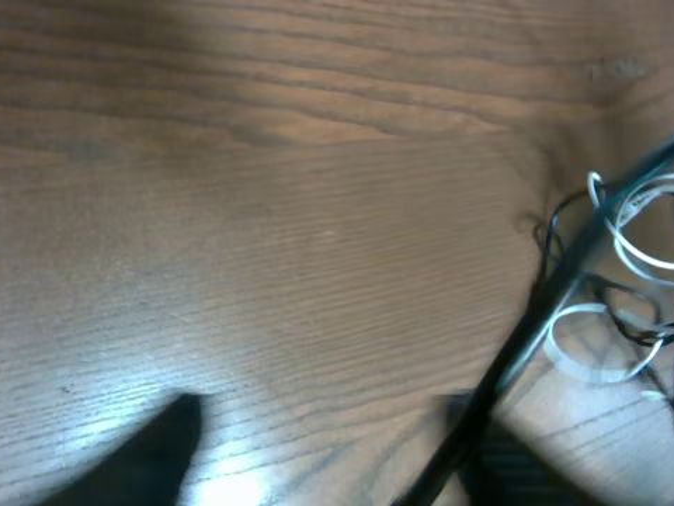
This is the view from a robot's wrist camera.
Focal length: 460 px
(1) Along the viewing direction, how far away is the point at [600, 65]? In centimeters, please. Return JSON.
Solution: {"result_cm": 38.5}
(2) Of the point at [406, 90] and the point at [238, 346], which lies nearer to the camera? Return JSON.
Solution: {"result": "point at [238, 346]"}
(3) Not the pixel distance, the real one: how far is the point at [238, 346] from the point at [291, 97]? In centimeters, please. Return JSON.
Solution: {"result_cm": 14.1}
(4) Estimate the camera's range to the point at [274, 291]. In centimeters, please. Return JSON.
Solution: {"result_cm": 25.3}
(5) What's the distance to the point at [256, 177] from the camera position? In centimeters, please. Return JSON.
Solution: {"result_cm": 24.8}
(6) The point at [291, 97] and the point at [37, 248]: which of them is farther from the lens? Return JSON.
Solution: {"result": "point at [291, 97]"}
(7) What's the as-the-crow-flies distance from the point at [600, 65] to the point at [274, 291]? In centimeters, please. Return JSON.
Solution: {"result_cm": 33.9}
